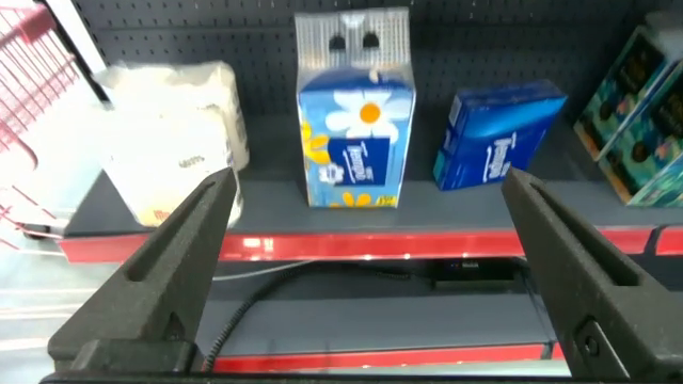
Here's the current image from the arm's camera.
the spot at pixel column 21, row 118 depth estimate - 50.3 cm
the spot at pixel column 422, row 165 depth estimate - 59.8 cm
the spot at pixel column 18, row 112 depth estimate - 50.2 cm
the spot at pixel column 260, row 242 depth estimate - 50.9 cm
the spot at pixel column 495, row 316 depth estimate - 82.1 cm
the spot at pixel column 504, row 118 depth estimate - 46.8 cm
